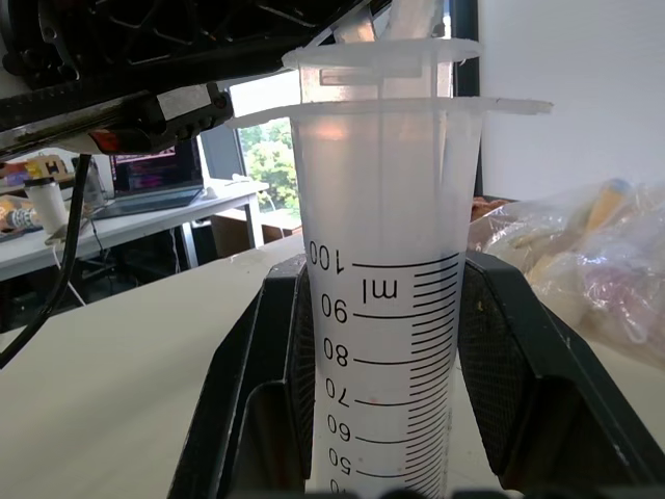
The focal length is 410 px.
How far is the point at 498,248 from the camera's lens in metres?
0.425

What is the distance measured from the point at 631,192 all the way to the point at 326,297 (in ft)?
1.628

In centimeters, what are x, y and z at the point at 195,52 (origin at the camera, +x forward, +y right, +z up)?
(8.2, -2.7, 4.0)

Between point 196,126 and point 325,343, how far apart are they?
79mm

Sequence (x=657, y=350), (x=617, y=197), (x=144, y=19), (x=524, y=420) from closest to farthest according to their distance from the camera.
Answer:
(x=524, y=420) → (x=144, y=19) → (x=657, y=350) → (x=617, y=197)

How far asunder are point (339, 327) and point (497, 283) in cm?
3.0

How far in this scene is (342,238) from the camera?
0.239ft

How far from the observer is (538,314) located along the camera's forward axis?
65 mm

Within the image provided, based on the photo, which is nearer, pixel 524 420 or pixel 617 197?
pixel 524 420

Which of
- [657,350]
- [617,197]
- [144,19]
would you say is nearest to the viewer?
[144,19]

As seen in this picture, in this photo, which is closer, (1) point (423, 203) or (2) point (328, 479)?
(1) point (423, 203)

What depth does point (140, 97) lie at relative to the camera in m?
0.099

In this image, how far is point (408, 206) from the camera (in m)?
0.070

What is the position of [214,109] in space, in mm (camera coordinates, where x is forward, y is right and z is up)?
(130, -36, 44)

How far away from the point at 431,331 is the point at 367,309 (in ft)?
0.045

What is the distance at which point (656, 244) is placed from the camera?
0.375 metres

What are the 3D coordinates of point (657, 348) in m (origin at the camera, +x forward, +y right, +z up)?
(0.289, 0.237, -0.072)

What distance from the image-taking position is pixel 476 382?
0.249 feet

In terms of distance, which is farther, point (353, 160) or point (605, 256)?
point (605, 256)

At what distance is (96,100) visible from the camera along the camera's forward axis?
0.303 feet

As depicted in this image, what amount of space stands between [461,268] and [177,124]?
0.085 meters

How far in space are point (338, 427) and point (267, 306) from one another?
3.5cm

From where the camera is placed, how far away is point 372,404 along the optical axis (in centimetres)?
8.3
